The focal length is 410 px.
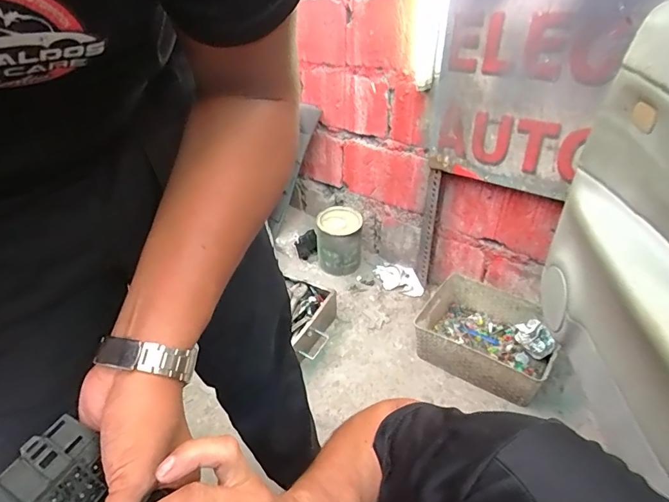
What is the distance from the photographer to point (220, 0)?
0.766 feet

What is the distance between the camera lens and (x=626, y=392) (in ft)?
1.90

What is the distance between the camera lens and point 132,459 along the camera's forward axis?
22.6cm

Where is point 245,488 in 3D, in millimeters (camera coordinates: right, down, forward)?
(-51, 136, 230)

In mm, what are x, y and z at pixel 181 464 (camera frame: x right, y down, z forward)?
(-84, 117, 217)

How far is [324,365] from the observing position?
1.18 metres

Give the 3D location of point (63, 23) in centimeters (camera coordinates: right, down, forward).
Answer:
(-12.0, -10.1, 18.0)

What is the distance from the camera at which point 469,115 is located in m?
1.09

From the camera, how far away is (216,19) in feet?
0.79

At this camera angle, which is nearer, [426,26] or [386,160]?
[426,26]

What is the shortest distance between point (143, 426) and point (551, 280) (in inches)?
29.28

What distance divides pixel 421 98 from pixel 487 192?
0.33m

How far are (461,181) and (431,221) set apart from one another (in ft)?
0.58

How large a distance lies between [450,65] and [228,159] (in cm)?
96.3

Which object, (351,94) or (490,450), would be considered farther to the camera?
(351,94)

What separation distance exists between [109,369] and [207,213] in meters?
0.12

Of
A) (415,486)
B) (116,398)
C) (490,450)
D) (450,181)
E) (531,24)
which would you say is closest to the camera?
(116,398)

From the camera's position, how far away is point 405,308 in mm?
1418

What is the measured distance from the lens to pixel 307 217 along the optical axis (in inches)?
67.75

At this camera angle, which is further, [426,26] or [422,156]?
[422,156]

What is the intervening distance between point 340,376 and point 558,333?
60.9cm

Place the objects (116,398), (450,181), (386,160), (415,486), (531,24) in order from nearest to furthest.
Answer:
1. (116,398)
2. (415,486)
3. (531,24)
4. (450,181)
5. (386,160)

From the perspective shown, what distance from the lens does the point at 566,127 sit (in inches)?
36.74
